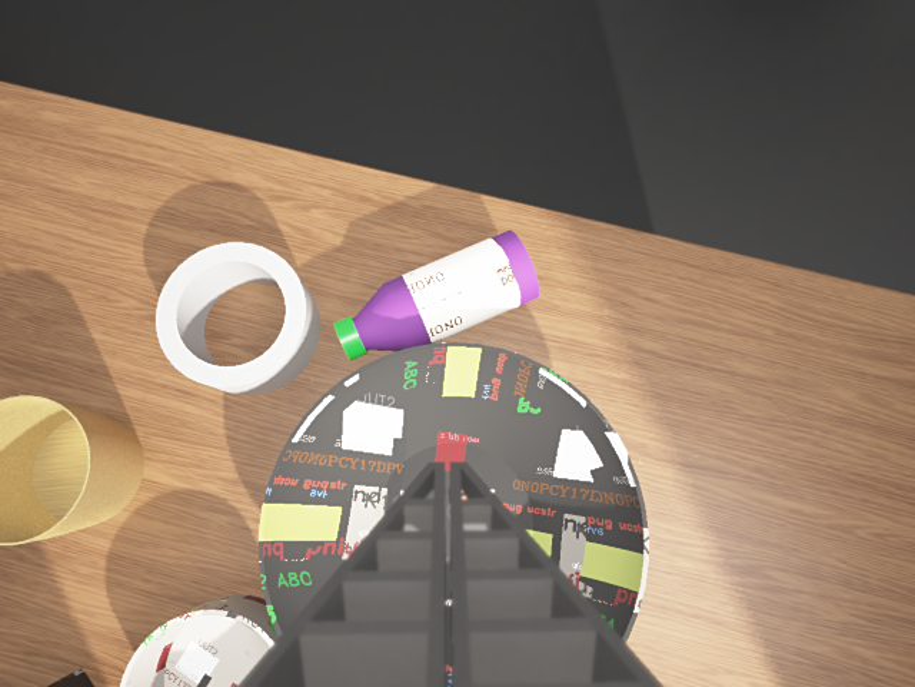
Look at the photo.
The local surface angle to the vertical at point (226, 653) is 90 deg.
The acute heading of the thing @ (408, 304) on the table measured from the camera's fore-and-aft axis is 63 deg.
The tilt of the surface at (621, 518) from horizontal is 54 deg.
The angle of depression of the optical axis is 78 deg.
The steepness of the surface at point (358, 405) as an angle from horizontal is 50 deg.
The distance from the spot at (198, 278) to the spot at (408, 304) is 15.3 cm.
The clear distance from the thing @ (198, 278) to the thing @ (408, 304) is 1.6 cm.
